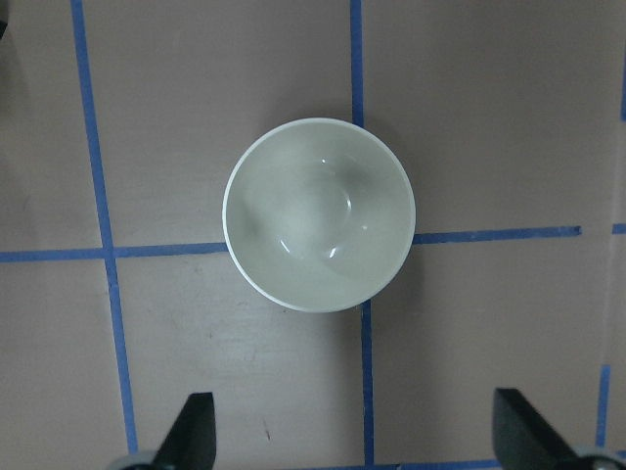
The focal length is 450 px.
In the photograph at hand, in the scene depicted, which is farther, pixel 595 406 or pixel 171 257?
pixel 595 406

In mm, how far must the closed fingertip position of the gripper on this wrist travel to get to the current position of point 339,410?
322

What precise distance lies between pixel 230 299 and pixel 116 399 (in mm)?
156

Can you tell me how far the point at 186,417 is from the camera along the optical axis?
127mm

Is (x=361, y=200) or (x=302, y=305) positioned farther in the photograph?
(x=361, y=200)

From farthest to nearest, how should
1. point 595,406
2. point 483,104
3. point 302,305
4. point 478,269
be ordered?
point 595,406, point 478,269, point 483,104, point 302,305

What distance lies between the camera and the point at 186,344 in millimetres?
444

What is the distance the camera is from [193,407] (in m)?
0.133

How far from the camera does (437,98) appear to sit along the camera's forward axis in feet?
1.328

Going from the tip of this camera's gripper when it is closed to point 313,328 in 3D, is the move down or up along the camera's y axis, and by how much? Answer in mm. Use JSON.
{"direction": "down", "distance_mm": 32}

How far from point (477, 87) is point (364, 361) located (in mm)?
278

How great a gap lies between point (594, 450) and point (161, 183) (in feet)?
1.685

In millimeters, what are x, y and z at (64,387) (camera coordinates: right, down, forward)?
(-250, 149, 449)

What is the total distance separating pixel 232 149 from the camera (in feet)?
1.348

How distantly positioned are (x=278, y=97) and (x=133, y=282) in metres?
0.220

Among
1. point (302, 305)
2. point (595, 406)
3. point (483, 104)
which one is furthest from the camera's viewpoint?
point (595, 406)

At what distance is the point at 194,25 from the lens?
39.0 cm

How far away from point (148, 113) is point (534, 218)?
14.44 inches

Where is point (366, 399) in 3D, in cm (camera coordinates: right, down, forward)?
(5.1, 16.5, 45.8)

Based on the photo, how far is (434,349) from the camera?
0.449 meters

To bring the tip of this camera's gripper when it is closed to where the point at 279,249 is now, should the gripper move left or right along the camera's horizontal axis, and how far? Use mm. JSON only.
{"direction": "left", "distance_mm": 46}

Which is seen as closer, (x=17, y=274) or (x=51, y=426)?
(x=17, y=274)

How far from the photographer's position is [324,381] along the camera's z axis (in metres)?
0.454

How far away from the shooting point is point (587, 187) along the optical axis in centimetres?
42.1

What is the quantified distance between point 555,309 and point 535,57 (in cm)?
23.7

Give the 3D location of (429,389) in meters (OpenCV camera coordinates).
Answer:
(0.115, 0.153, 0.457)

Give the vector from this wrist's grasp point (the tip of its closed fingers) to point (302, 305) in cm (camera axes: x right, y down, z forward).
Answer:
(-2.3, -0.1, 20.8)
